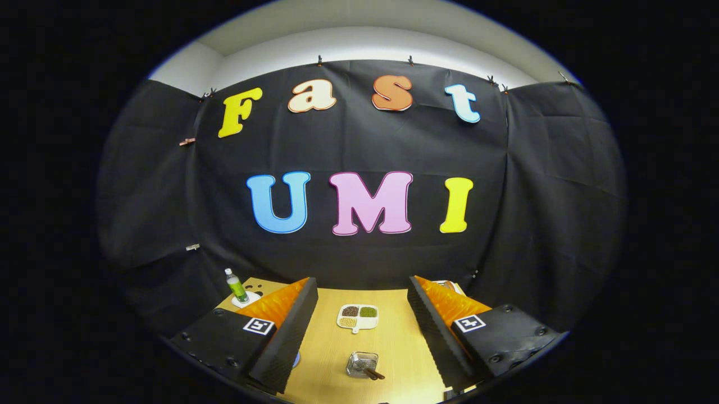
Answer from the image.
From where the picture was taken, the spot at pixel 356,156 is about 73 centimeters away.
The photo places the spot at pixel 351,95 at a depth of 68 centimeters.
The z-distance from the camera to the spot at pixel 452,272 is 84 centimeters.
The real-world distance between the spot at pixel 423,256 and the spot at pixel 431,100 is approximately 85 centimeters.
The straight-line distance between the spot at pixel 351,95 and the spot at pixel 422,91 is 33 centimeters.
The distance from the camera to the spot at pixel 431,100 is 67 centimeters.
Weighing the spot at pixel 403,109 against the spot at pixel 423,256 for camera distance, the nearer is the spot at pixel 403,109.
